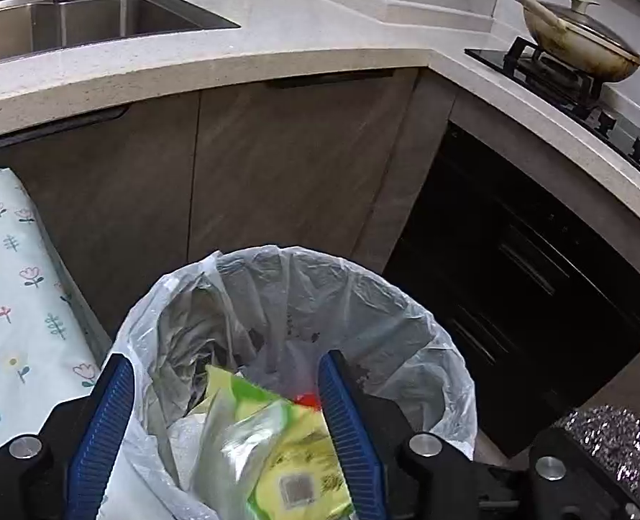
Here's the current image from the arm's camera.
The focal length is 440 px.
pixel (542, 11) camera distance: 663 millimeters
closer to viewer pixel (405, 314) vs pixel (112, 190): pixel (405, 314)
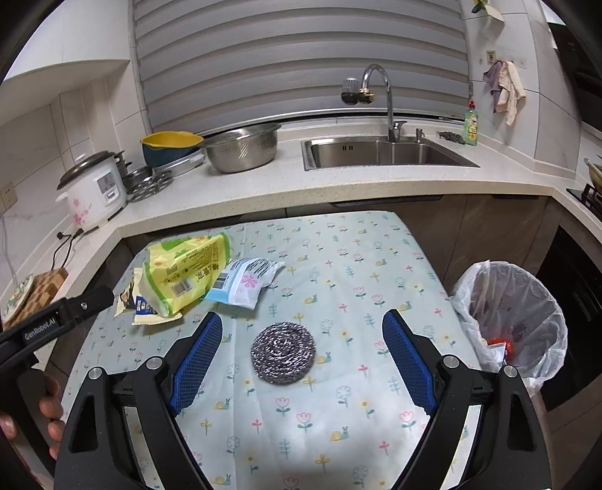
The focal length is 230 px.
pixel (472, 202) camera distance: 533 millimeters
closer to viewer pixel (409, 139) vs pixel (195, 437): pixel (195, 437)
